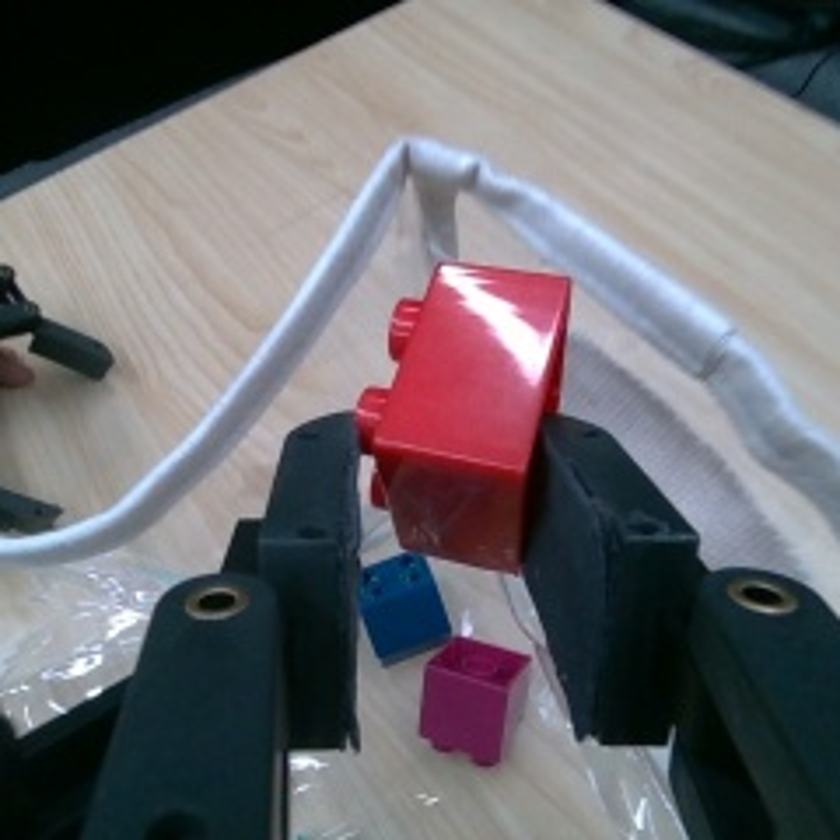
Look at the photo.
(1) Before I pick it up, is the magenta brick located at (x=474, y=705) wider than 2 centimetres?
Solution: Yep
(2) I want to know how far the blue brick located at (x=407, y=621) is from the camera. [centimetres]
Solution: 29.2 centimetres
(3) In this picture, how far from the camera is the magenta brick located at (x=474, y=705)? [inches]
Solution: 10.5 inches
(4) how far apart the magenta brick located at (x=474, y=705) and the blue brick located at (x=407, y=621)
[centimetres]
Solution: 4.1 centimetres
